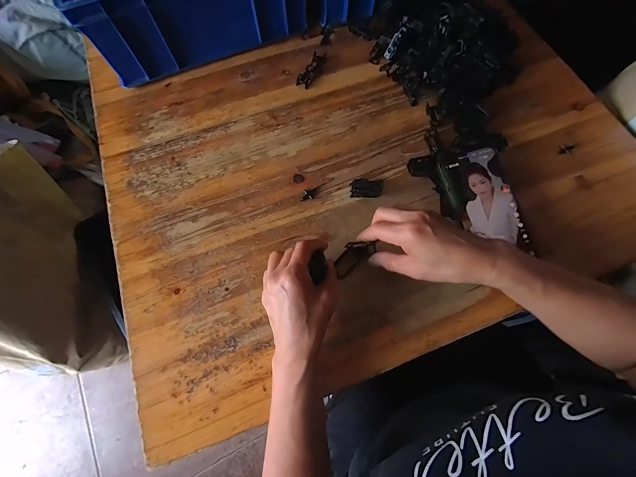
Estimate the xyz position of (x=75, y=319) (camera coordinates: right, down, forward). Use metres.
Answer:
(-0.692, 0.230, 0.809)

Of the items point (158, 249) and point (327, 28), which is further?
point (327, 28)

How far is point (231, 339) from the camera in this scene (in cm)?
33.1

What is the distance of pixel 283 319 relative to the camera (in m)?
0.27

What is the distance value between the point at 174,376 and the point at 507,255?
1.215 ft

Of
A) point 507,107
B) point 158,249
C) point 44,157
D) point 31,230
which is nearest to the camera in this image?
point 158,249

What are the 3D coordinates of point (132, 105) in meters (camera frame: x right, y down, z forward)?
(-0.294, -0.210, 0.448)

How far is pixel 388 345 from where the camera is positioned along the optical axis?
0.33 meters

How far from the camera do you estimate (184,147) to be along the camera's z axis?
422mm

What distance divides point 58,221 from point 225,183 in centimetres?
71.3

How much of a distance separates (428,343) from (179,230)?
34.3cm

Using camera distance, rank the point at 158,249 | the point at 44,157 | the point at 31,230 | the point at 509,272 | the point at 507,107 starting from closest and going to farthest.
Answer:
1. the point at 509,272
2. the point at 158,249
3. the point at 507,107
4. the point at 31,230
5. the point at 44,157

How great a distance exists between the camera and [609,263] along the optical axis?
362 millimetres

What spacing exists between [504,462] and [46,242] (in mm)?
1031

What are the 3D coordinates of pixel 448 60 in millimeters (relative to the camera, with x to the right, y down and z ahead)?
(192, -261, 416)

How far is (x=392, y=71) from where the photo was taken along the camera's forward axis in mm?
457

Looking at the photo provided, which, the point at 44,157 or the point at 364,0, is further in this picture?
the point at 44,157

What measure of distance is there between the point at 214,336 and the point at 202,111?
34.0cm

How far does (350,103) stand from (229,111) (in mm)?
191

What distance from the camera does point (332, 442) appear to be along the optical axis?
40.7 cm

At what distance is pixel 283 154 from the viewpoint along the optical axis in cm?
41.8

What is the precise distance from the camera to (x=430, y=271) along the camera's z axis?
10.84 inches

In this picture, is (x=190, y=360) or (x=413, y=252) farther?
(x=190, y=360)
